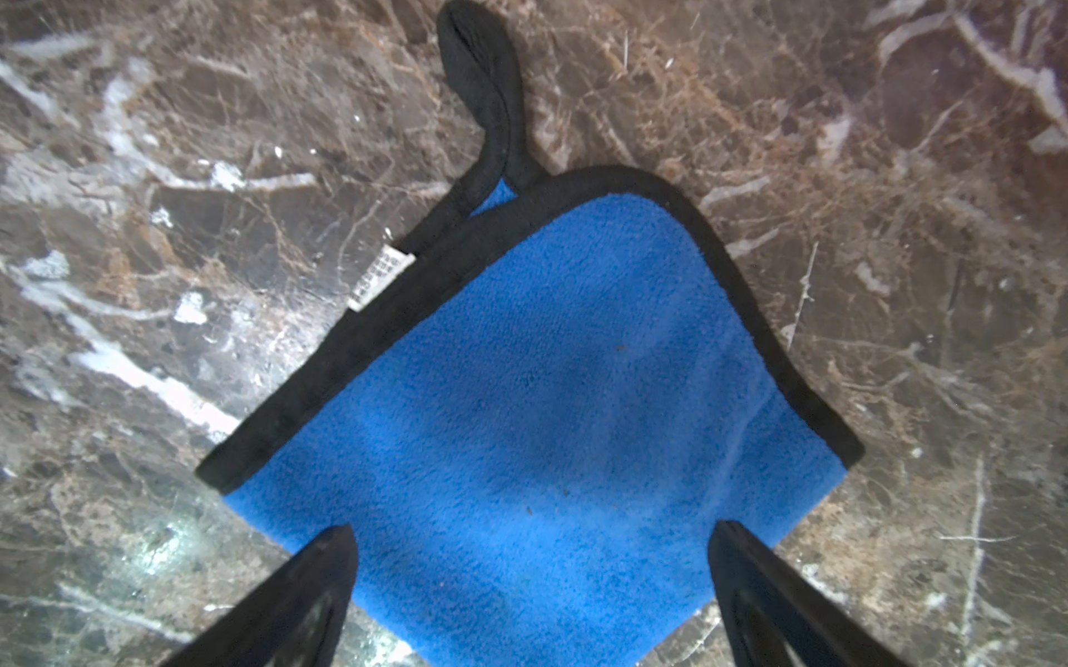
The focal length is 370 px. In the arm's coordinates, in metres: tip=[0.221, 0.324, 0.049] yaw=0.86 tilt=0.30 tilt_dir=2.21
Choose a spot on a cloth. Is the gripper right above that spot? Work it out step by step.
Cloth: pixel (549, 404)
Going straight down, the gripper lands at: (529, 487)
Error right in the image ~ 0.006 m
Error up in the image ~ 0.025 m
Image right, in the arm's axes = (cos(yaw), sin(yaw)) = (cos(0.86), sin(0.86)) = (0.652, 0.758)
Image up, in the arm's axes = (-sin(yaw), cos(yaw)) = (-0.758, 0.652)
Move = error right * image right + error up * image up = 0.006 * (0.652, 0.758) + 0.025 * (-0.758, 0.652) = (-0.015, 0.021) m
Goal = tip + move = (0.221, 0.324) + (-0.015, 0.021) = (0.206, 0.345) m
Length of the move = sqrt((-0.015)**2 + 0.021**2) = 0.026 m
Lined up (within 0.02 m)? 0.026 >= 0.02, so no
